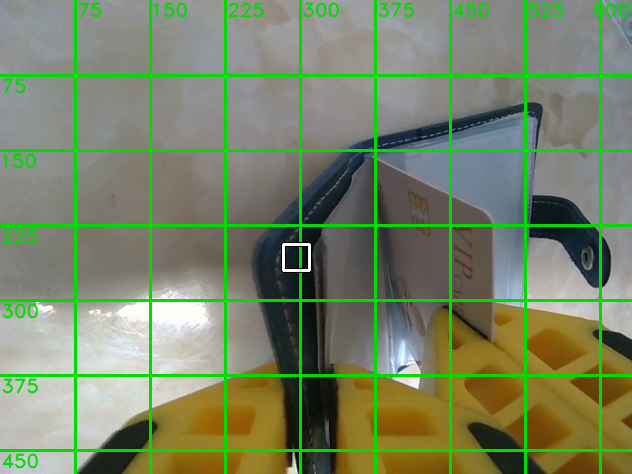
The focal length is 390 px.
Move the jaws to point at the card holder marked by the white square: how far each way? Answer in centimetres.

Left 0 cm, then up 4 cm.

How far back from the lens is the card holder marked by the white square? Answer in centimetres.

Roughly 7 cm.

